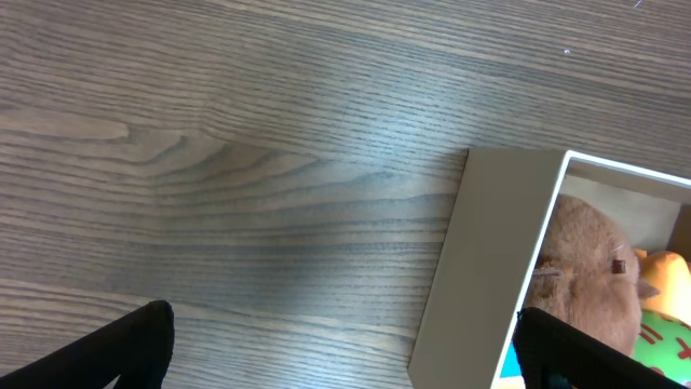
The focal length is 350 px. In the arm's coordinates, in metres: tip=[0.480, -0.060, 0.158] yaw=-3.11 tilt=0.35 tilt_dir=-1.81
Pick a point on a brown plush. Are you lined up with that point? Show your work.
Brown plush: pixel (588, 287)
Going straight down, the gripper lands at: (324, 214)
Offset right in the image ≈ 0.124 m
Offset up in the image ≈ -0.020 m
Image right, in the arm's axes = (cos(yaw), sin(yaw)) = (cos(-3.11), sin(-3.11)) = (-1.000, -0.032)
Image up, in the arm's axes = (-sin(yaw), cos(yaw)) = (0.032, -1.000)
Move = offset right × image right + offset up × image up = 0.124 × (-1.000, -0.032) + (-0.020) × (0.032, -1.000) = (-0.125, 0.016) m
New position = tip + move = (0.480, -0.060) + (-0.125, 0.016) = (0.355, -0.044) m
Length of the move = √((-0.125)² + 0.016²) = 0.126 m
Lined up (within 0.02 m)? 0.126 ≥ 0.02, so no
